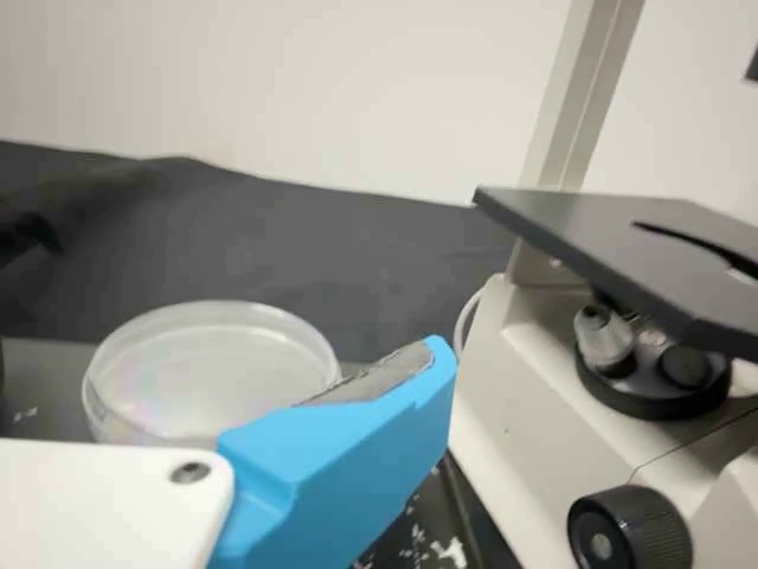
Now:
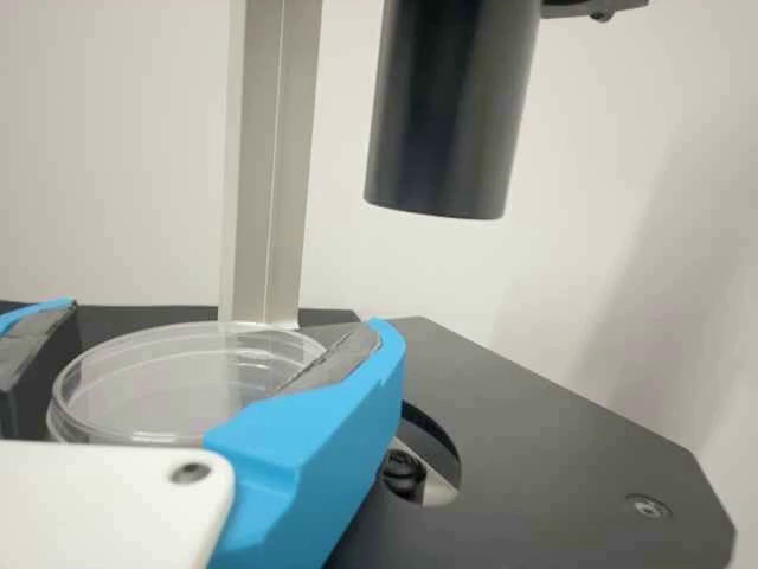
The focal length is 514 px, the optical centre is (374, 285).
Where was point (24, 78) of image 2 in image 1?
[305, 20]
